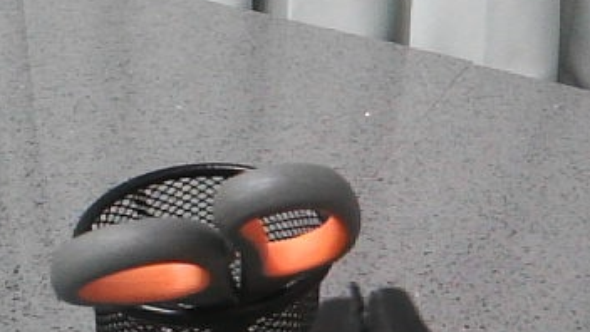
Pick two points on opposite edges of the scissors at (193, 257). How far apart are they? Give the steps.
Actual size ≈ 7.2 cm
Opposite edges: (75, 303), (354, 196)
Apparent size = √((354 − 75)² + (303 − 196)²) = 299 px
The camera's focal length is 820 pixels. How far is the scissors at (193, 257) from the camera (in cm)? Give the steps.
Distance from the camera = focal length × actual size ÷ apparent size = 820 × 7.2 ÷ 299 = 19.7 cm
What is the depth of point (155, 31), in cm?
70.3
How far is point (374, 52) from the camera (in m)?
0.700
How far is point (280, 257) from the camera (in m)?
0.228
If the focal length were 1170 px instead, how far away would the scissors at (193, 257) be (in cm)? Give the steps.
Distance from the camera = focal length × actual size ÷ apparent size = 1170 × 7.2 ÷ 299 = 28.2 cm
